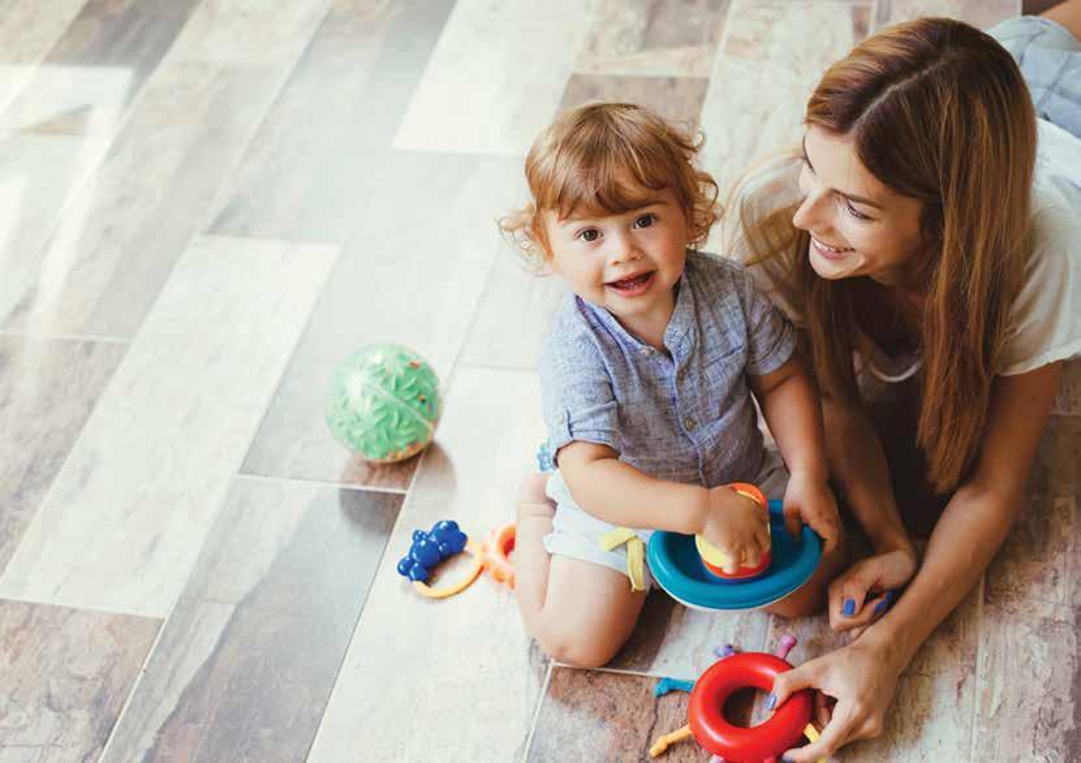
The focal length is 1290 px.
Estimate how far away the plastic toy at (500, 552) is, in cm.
156.9
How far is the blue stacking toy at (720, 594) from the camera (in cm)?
134.3
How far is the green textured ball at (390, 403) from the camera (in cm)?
162.0
